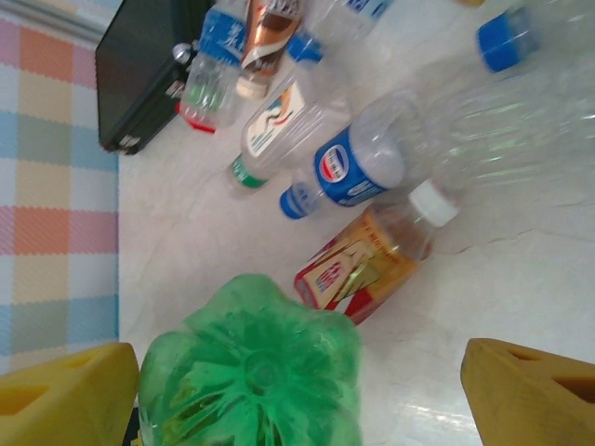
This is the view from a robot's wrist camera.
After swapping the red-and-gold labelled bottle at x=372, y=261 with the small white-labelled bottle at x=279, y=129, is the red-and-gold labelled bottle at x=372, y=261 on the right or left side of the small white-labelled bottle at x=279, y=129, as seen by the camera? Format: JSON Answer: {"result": "left"}
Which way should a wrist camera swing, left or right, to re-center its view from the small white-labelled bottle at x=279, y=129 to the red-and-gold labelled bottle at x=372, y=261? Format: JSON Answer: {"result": "right"}
